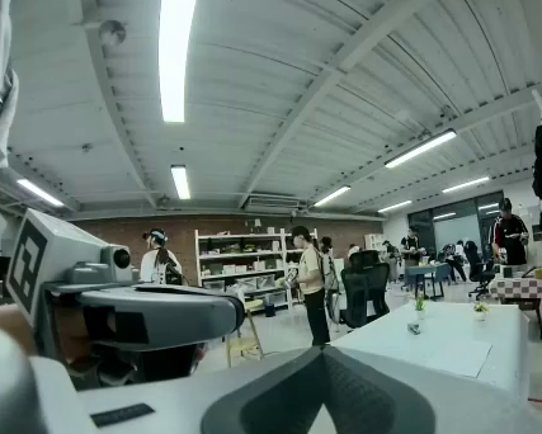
How much is the distance from the surface at (419,118) to the paper at pixel (452,352) in meters? Return JSON. -> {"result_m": 3.03}
How much is the distance from the surface at (208,144) to the surface at (344,274) in meters? Return JSON. -> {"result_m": 2.68}
How much is the distance from the surface at (193,303) to the surface at (220,220) in meters? Return JSON. -> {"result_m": 5.26}
How much is the distance from the surface at (150,301) to the surface at (170,188) in meters? Return JSON. -> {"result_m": 4.75}
Tell me how far into the scene the paper at pixel (452,352) sits, measured from the camera. I need it in meters. Return JSON. -> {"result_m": 0.31}
I want to know how far the surface at (150,301) is from the camera. I need it in meters. Return JSON. -> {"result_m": 0.10}
